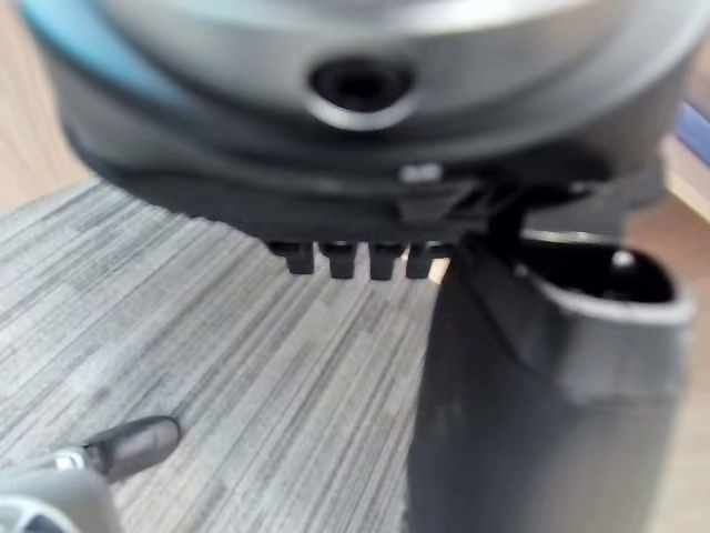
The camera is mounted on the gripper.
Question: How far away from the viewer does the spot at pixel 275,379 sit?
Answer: About 562 mm from the camera.

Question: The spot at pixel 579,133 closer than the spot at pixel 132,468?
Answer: Yes.

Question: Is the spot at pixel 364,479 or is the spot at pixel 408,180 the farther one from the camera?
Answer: The spot at pixel 364,479, it's more distant.

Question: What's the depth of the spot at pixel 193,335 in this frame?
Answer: That's 545 mm.

